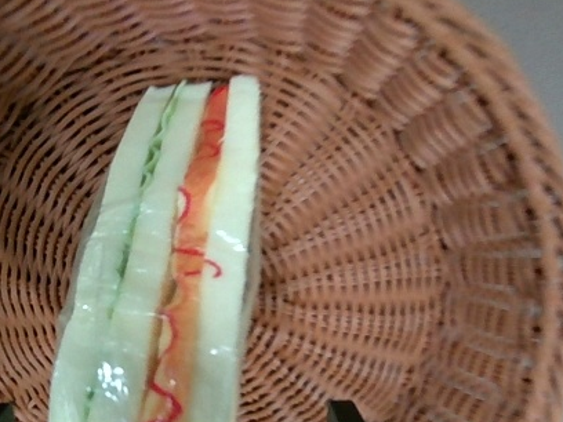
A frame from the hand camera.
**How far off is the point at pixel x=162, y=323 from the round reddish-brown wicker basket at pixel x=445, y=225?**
13.2cm

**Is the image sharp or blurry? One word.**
Blurry

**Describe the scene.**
A brown woven basket is seen from above, filling most of the view. On its left side lies a long, clear-wrapped item that looks like sandwiches, with pale bread-like strips, a thin green filling and an orange filling with red squiggles. A bit of grey surface shows at the top right, and small dark tips poke in at the bottom edge.

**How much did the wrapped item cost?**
Can't tell; no price is visible.

